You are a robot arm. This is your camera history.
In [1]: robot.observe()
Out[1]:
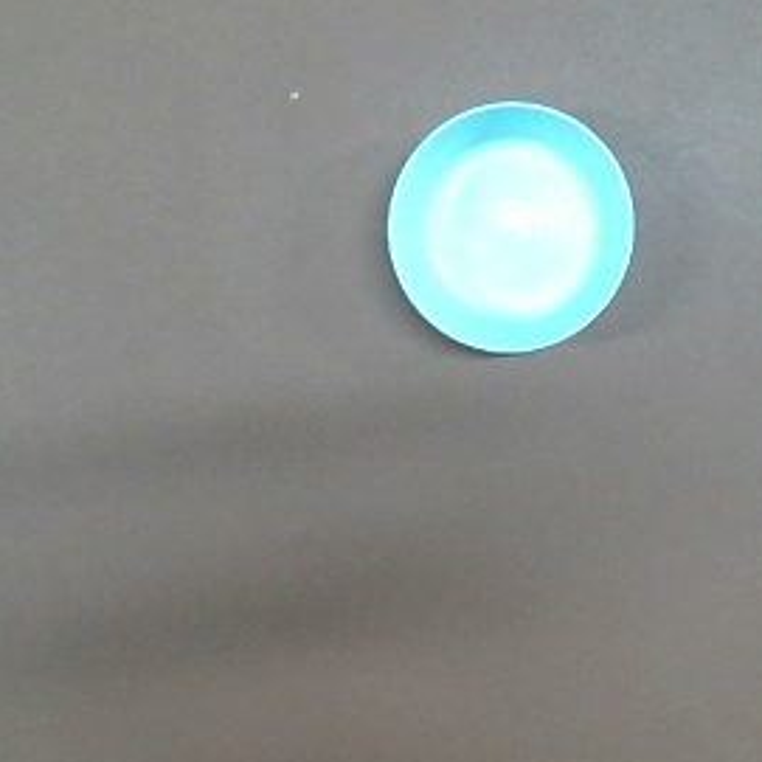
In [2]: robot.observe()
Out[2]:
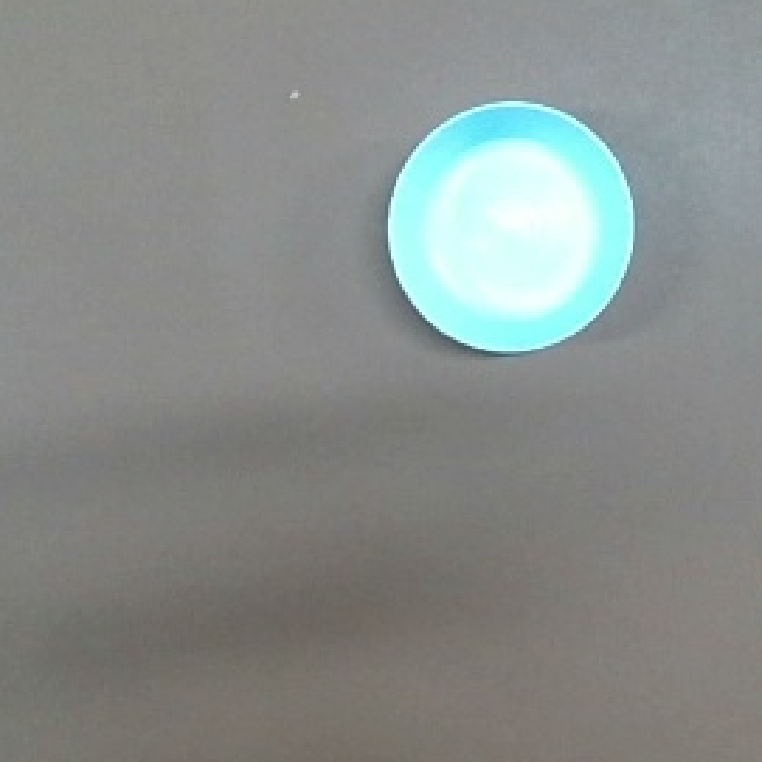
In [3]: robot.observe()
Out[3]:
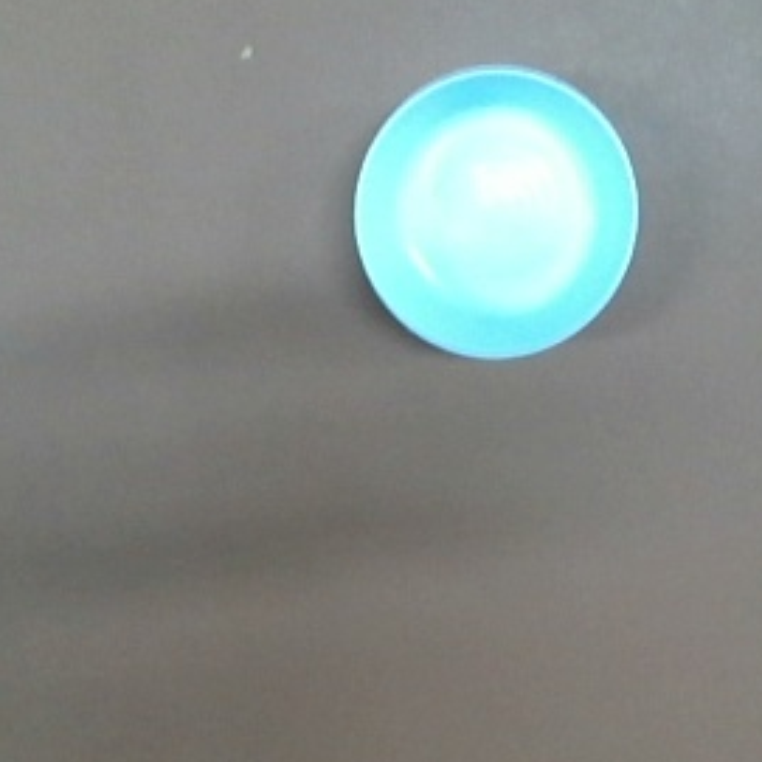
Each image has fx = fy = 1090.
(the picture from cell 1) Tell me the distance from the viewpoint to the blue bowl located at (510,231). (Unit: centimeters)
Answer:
57.0
